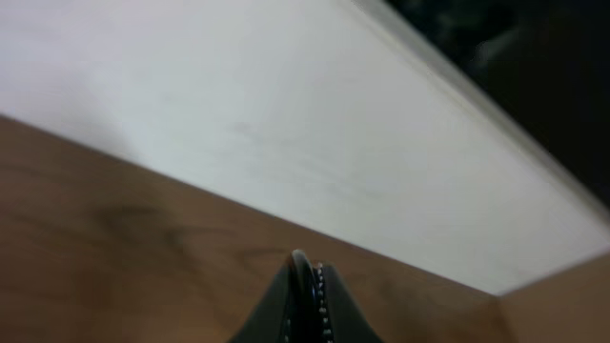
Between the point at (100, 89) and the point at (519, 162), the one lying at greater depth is the point at (519, 162).
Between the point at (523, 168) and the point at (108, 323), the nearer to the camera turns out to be the point at (108, 323).
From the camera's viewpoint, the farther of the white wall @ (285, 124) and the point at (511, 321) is the point at (511, 321).
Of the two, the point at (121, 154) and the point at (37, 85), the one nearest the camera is the point at (37, 85).
